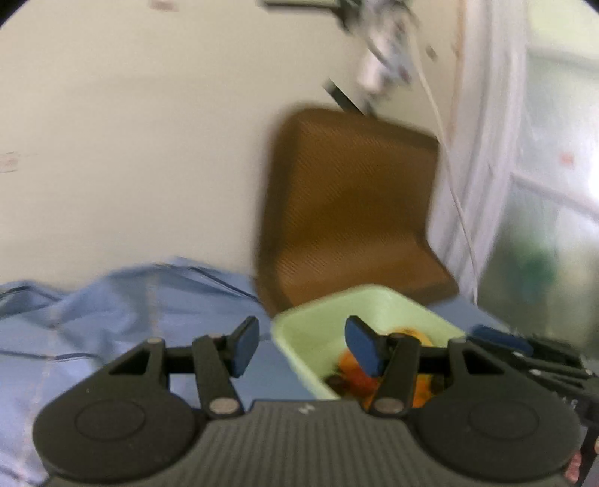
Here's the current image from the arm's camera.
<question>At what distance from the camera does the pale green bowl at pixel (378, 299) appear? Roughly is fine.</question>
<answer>34 centimeters</answer>
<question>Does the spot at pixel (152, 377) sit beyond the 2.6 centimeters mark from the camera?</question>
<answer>Yes</answer>
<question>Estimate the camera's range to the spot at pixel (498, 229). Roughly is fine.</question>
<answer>47 centimeters</answer>
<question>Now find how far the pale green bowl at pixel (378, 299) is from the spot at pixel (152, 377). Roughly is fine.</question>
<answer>31 centimeters</answer>
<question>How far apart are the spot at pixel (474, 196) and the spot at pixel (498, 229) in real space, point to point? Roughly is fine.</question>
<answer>10 centimeters</answer>
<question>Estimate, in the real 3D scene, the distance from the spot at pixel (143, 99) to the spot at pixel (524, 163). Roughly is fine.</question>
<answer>62 centimeters</answer>
